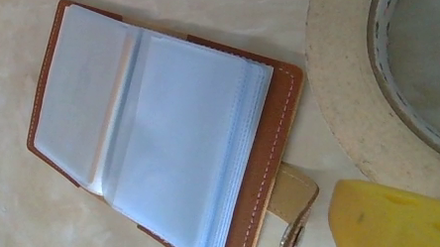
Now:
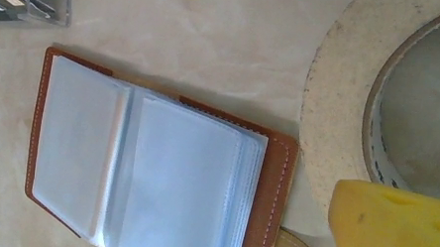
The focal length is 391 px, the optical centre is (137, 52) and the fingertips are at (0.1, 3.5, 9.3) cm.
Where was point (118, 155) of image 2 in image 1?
[122, 98]
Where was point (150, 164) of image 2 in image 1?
[153, 103]
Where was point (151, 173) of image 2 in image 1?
[154, 112]
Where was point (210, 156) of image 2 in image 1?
[214, 89]
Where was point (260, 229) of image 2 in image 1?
[261, 162]
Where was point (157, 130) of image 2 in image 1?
[162, 67]
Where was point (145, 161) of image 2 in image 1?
[149, 101]
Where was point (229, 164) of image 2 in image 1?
[233, 97]
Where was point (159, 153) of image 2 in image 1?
[163, 91]
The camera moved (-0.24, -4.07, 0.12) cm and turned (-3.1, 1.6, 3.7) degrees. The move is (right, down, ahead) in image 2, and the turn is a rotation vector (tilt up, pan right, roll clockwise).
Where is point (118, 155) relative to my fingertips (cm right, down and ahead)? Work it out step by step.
Same point in image 1: (122, 98)
Lens distortion: small
Corrected for the turn = (122, 98) rotated by (3.1, -1.6, -3.7) degrees = (113, 78)
Shift in y = 78 - 155 = -77 px
Pixels from centre = 78 - 52 = 26 px
Depth = (focal length × move down - pixels from centre × move ahead) / shift = (391 × (-4.07) - 26 × 0.12) / (-77) = (-1591.37 - 3.12) / (-77) = -1594.49 / (-77) = 20.7 cm
Right of the camera = (x - centre x) × depth / focal length = (118 - 137) × 20.7 / 391 = -1.0 cm
Down from the camera = (y - centre y) × depth / focal length = (155 - 52) × 20.7 / 391 = 5.5 cm
From the fingertips = (right, down, depth) - fingertips = (-1.0, 5.5, 20.7) - (0.1, 3.5, 9.3) = (-1.1, 2.0, 11.4) cm
Between the fingers? no
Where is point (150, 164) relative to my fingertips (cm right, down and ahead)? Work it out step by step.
Same point in image 1: (153, 103)
Lens distortion: small
Corrected for the turn = (153, 103) rotated by (3.1, -1.6, -3.7) degrees = (145, 81)
Shift in y = 81 - 164 = -83 px
Pixels from centre = 81 - 52 = 29 px
Depth = (focal length × move down - pixels from centre × move ahead) / shift = (391 × (-4.07) - 29 × 0.12) / (-83) = (-1591.37 - 3.48) / (-83) = -1594.85 / (-83) = 19.2 cm
Right of the camera = (x - centre x) × depth / focal length = (150 - 137) × 19.2 / 391 = 0.6 cm
Down from the camera = (y - centre y) × depth / focal length = (164 - 52) × 19.2 / 391 = 5.5 cm
From the fingertips = (right, down, depth) - fingertips = (0.6, 5.5, 19.2) - (0.1, 3.5, 9.3) = (0.5, 2.0, 9.9) cm
Between the fingers? no
